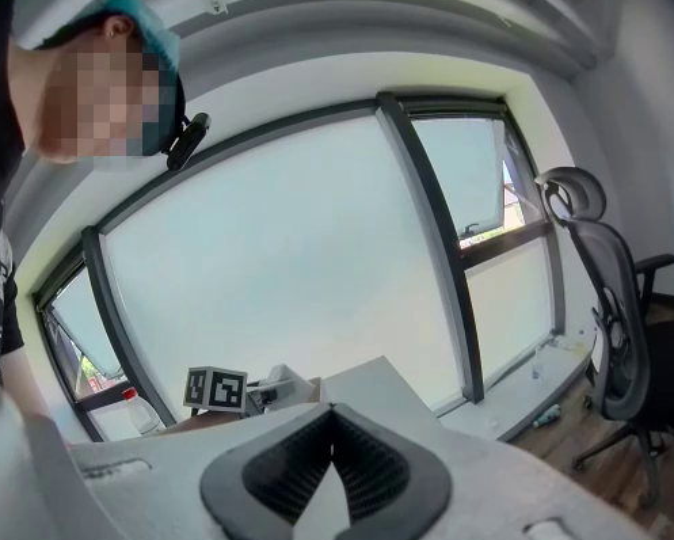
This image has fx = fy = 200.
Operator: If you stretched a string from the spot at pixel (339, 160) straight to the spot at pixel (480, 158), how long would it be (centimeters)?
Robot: 96.9 centimeters.
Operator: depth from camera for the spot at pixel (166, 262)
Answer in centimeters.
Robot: 81.5 centimeters.
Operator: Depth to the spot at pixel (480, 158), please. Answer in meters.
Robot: 1.132 meters.
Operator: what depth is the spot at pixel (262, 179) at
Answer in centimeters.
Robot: 88.1 centimeters.
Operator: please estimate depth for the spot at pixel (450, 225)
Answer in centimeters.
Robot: 87.0 centimeters.
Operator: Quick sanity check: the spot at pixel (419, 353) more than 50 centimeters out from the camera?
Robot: Yes.
